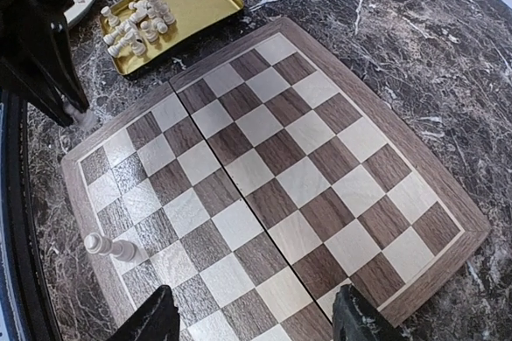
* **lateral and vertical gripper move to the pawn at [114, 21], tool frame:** left 20.8 centimetres / up 9.3 centimetres
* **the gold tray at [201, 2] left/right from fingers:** left 7.4 centimetres
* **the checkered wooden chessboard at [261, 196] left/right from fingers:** right 0.4 centimetres
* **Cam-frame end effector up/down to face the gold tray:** up
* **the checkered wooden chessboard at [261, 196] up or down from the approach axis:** down
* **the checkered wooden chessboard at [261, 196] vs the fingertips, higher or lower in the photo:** higher
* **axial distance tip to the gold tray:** 35.9 centimetres
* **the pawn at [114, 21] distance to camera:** 38.1 centimetres
